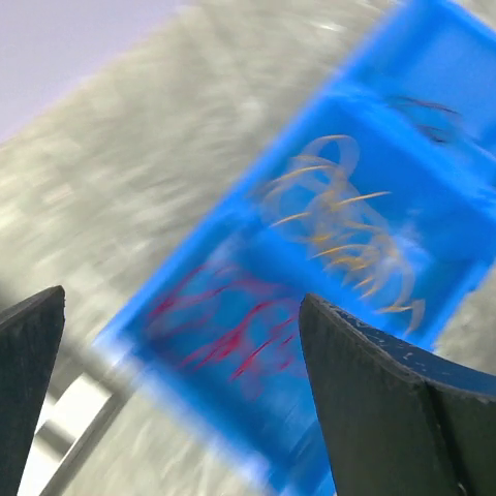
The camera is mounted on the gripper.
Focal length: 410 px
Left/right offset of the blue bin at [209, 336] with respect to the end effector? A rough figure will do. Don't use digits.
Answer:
right seventeen millimetres
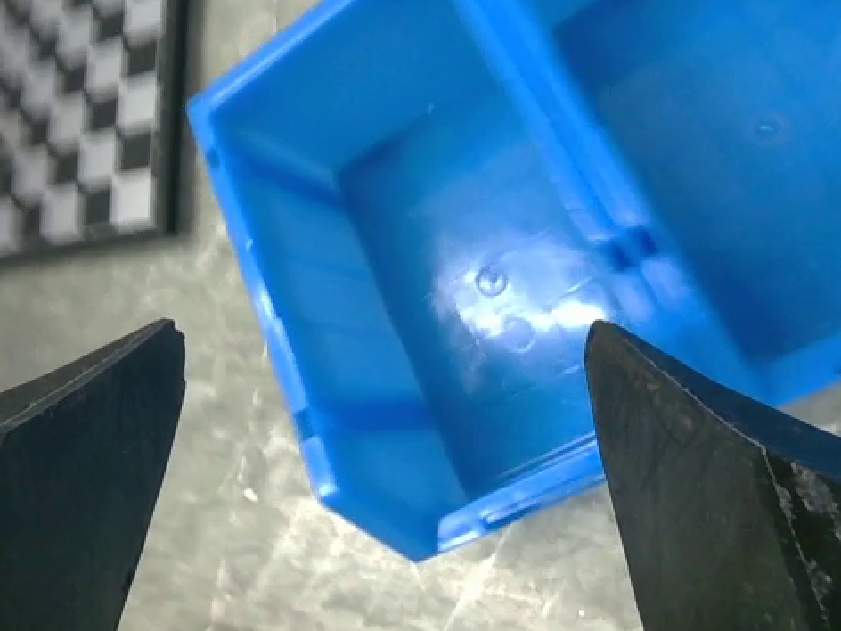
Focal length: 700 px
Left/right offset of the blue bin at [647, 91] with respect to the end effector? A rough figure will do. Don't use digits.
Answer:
right one hundred twenty-five millimetres
